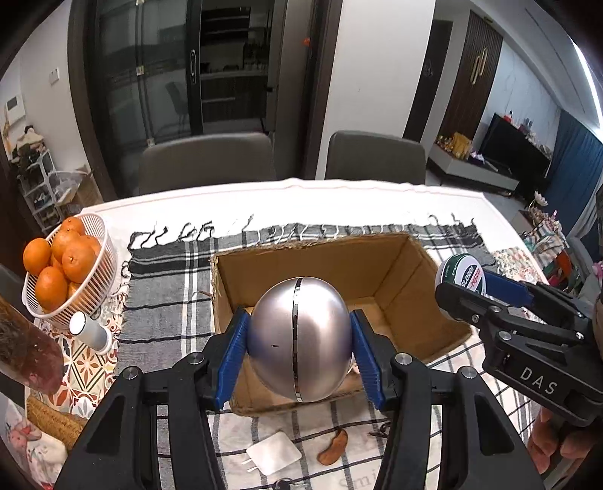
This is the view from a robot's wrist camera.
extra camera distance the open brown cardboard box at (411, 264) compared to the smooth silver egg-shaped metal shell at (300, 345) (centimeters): 18
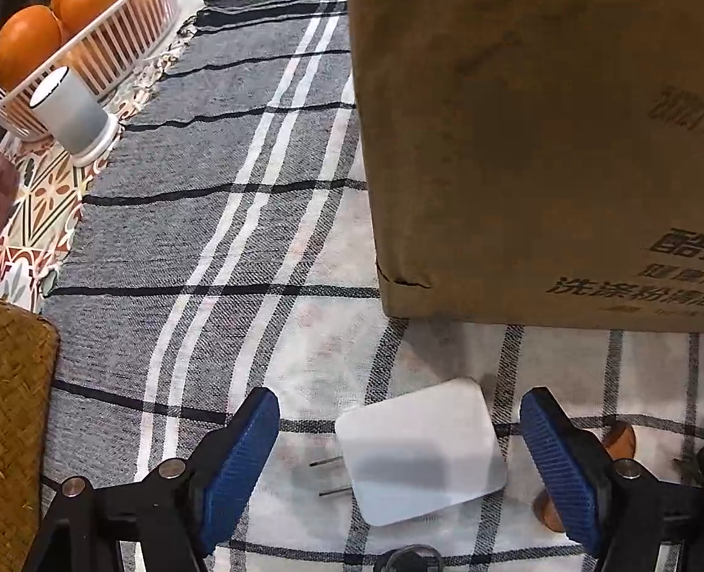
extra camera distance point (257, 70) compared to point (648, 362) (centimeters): 10
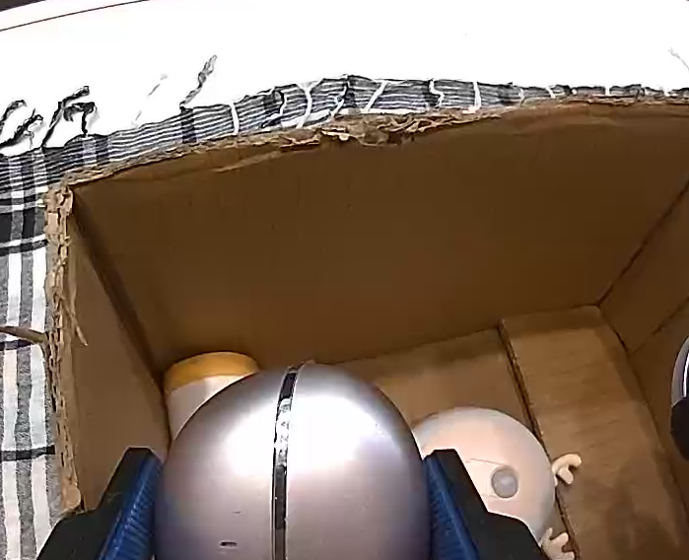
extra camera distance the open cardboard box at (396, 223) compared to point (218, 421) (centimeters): 9
